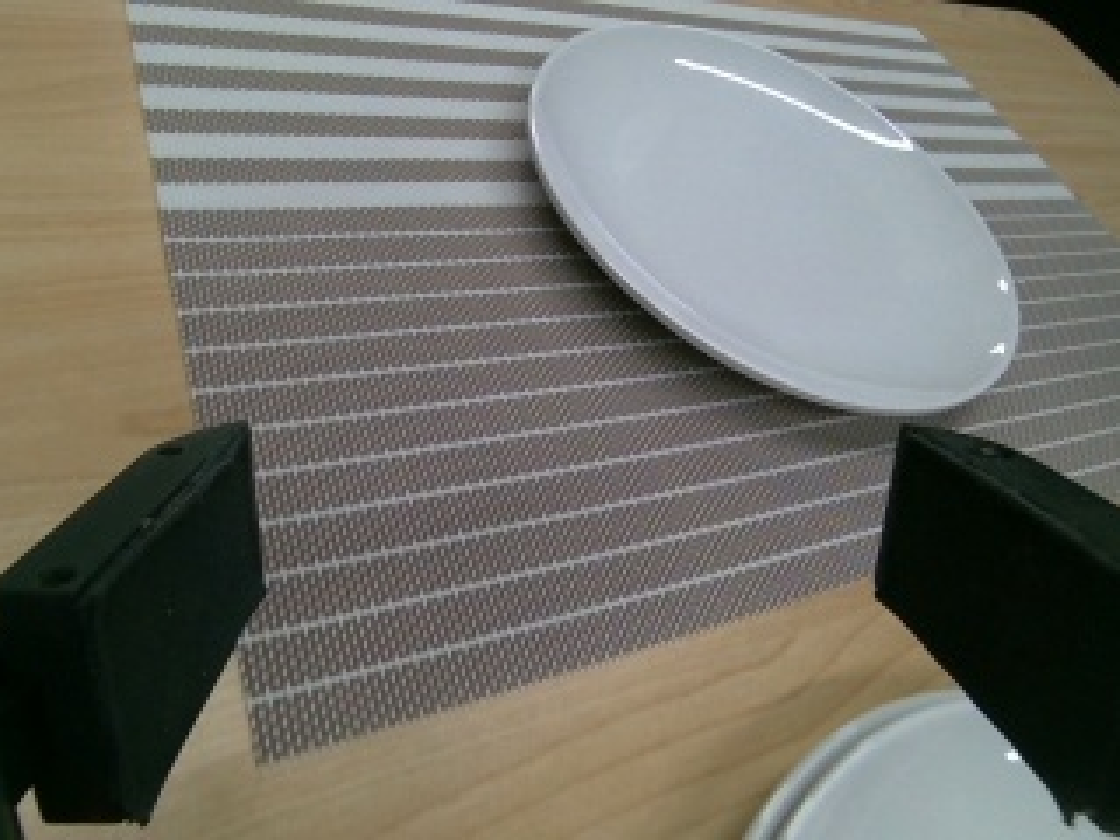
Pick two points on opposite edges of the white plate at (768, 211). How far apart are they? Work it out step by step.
Actual span ≈ 19.6 cm
Edge pixels: (545, 67), (1002, 372)
Span in pixels = √((1002 - 545)² + (372 - 67)²) = 549 px
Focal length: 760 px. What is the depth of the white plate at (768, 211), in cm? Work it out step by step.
Distance = focal length · actual span / span in pixels = 760 · 19.6 / 549 = 27.1 cm
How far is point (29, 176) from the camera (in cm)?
20.7
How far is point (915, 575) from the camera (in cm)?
8.9
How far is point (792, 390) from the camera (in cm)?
22.6
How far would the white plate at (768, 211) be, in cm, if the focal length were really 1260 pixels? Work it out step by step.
Distance = focal length · actual span / span in pixels = 1260 · 19.6 / 549 = 45.0 cm
